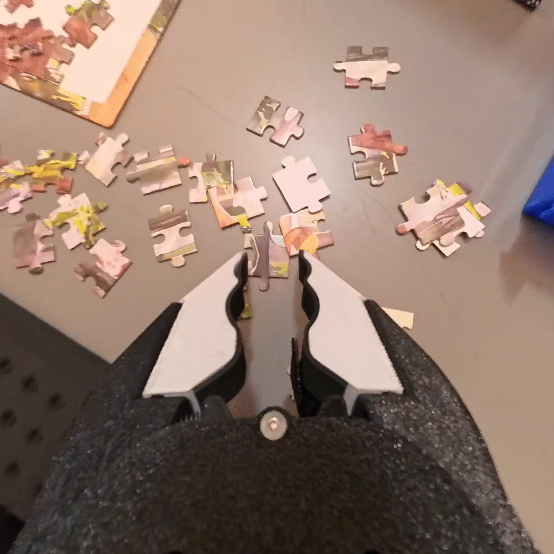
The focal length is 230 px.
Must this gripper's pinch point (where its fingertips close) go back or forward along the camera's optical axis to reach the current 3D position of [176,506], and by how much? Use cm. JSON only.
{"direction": "back", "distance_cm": 11.2}

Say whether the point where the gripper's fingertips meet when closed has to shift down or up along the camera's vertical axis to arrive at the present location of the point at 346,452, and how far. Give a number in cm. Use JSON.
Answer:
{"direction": "down", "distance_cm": 5.1}

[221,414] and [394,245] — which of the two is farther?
[394,245]

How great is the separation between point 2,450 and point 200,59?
1.011ft

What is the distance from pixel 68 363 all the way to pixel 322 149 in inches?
9.23

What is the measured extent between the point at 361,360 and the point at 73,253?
0.21 meters

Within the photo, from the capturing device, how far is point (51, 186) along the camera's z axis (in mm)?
184

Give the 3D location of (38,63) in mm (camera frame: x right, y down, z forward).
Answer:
(-199, -178, 194)

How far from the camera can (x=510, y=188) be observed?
0.17 m

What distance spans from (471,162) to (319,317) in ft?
0.60

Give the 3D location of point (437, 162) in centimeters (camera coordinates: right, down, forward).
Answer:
(11.9, -8.5, 17.2)

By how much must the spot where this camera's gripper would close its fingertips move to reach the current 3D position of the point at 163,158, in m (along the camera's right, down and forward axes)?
(-0.088, -0.077, 0.029)

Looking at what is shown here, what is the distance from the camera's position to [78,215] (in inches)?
7.07

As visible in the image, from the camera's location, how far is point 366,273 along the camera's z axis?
16.7 cm

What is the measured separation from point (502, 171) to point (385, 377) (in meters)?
0.20

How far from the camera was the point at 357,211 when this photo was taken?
0.563 feet

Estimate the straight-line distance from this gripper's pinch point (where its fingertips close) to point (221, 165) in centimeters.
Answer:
8.6

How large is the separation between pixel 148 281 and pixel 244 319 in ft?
0.25

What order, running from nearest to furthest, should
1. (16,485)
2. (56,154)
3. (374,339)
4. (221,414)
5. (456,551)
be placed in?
1. (456,551)
2. (221,414)
3. (374,339)
4. (16,485)
5. (56,154)

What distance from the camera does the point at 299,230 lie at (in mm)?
169

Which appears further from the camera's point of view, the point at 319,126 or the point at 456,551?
the point at 319,126

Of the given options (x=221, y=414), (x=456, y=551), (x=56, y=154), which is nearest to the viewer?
(x=456, y=551)

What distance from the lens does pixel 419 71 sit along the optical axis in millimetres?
179

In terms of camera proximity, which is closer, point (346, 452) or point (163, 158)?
point (346, 452)

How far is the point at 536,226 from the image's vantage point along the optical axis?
0.538 feet

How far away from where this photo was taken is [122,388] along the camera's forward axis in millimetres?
63

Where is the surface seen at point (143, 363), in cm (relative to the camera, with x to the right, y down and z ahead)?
(-4.0, 2.6, 6.9)
